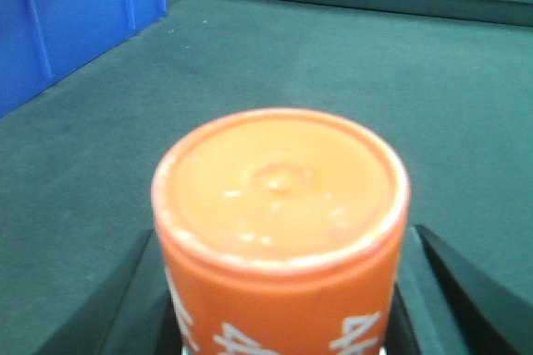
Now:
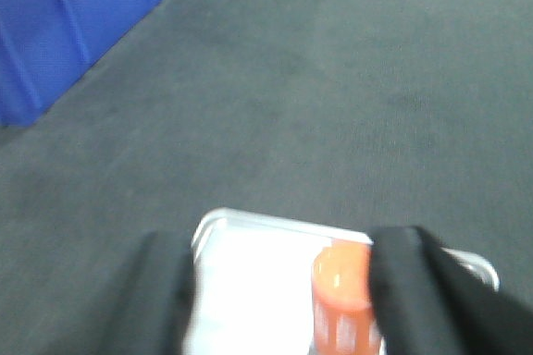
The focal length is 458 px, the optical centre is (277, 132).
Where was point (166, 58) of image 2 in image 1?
[134, 83]
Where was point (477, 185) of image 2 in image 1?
[458, 230]
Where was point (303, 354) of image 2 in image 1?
out of view
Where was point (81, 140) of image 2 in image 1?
[24, 155]
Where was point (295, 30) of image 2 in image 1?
[274, 68]
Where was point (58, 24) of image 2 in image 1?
[20, 33]
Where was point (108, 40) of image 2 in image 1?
[76, 61]
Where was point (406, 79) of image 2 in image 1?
[385, 121]
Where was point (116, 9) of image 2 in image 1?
[88, 31]
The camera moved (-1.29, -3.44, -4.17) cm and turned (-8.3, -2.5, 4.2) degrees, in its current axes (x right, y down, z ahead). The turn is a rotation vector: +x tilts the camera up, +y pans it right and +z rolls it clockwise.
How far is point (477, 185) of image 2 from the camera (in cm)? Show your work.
In image 1: (458, 230)
Lens distortion: small
Without the rotation = (458, 230) rotated by (8.3, 2.5, -4.2) degrees = (482, 149)
Parallax in y = 149 - 185 = -36 px
Pixels from centre = 149 - 132 = 17 px
Depth = (focal length × move down - pixels from centre × move ahead) / parallax = (458 × (-3.44) - 17 × (-4.17)) / (-36) = (-1575.52 - (-70.89)) / (-36) = -1504.63 / (-36) = 41.8 cm
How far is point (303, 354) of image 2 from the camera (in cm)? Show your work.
In image 1: out of view, so can't triangulate
Depth by eye ≈ 30.8 cm
